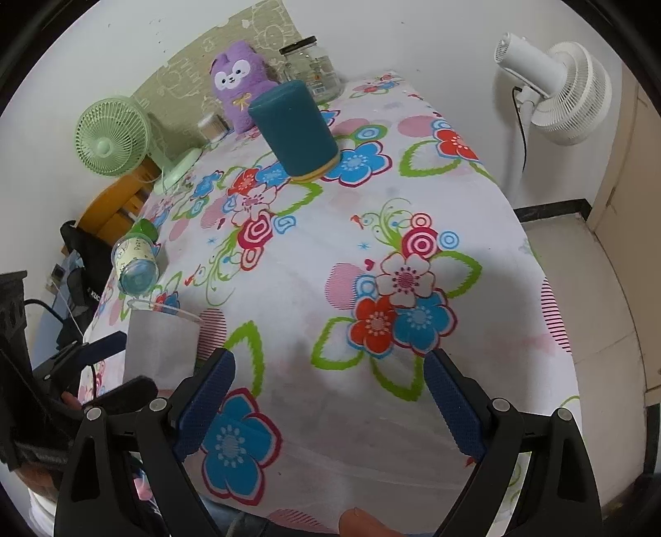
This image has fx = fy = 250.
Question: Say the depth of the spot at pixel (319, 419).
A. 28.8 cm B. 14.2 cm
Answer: B

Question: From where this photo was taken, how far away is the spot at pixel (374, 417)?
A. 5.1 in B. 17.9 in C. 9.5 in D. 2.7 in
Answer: A

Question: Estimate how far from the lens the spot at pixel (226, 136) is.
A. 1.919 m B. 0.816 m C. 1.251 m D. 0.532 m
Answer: D

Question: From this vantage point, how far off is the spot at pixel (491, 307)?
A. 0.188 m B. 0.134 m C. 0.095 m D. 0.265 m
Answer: B

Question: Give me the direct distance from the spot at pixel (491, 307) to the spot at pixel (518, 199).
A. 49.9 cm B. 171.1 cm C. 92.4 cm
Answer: C

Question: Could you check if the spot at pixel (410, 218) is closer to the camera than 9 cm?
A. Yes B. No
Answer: B

